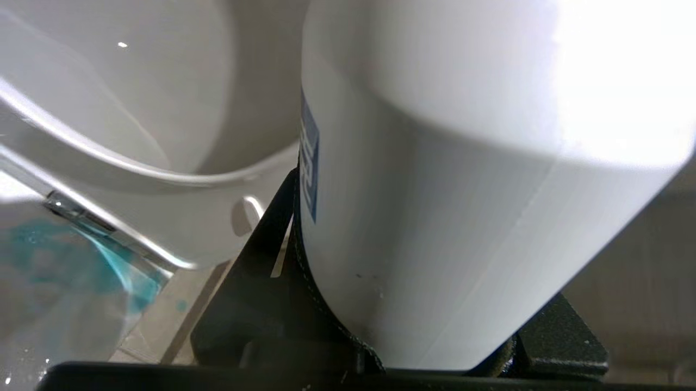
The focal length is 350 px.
Operator: What is the depth value of point (1, 294)? A rough figure will do.
Robot: 30 centimeters
Operator: distance point (18, 189) and point (51, 271)
A rough figure will do.
Robot: 8 centimeters
Operator: Is point (189, 177) more distant from the camera than 40 centimeters? Return a boolean.
Robot: false
Operator: Can you tell how far point (55, 258) is from the camera? A rough figure will do.
Robot: 33 centimeters
Operator: Need depth of point (18, 189) from the camera. A rough figure will do.
Robot: 31 centimeters
Operator: Please tell me whether point (51, 271) or point (20, 152) is farther from the camera.
Robot: point (51, 271)
